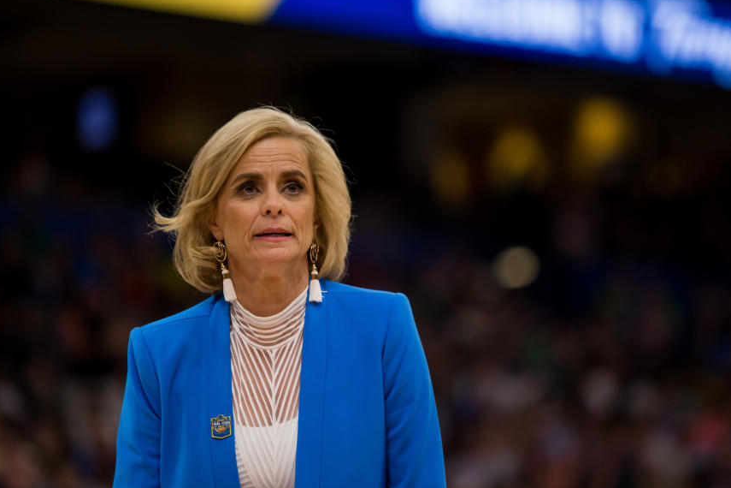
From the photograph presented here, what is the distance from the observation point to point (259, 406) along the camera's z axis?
3357 mm

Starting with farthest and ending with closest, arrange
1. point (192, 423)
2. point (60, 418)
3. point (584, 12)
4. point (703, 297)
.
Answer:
point (703, 297) > point (584, 12) > point (60, 418) > point (192, 423)

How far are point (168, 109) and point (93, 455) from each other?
10.4 metres

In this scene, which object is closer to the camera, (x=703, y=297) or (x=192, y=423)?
(x=192, y=423)

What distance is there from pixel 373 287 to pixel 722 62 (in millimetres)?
3237

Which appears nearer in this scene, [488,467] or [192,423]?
[192,423]

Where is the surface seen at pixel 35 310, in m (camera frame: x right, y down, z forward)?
(-2.04, 0.41, 12.43)

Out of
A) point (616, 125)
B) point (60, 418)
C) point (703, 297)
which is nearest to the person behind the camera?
point (60, 418)

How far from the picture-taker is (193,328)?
3.47m

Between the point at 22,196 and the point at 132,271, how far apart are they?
37.4 inches

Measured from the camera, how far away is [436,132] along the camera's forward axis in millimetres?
23304

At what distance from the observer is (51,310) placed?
493 inches

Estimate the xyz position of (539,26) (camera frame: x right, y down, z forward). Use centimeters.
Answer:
(121, -151, 1402)

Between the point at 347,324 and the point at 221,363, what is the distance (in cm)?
22

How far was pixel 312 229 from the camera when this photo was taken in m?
3.48

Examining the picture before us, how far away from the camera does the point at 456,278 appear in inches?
699

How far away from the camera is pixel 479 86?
22566 millimetres

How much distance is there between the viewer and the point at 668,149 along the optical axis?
23.3m

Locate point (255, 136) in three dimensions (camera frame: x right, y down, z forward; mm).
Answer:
(-184, -179, 3354)

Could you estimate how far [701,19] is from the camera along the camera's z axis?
14999 mm

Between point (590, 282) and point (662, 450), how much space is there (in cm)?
442

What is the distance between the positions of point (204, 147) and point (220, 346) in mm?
340

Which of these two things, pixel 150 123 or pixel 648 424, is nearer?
pixel 648 424
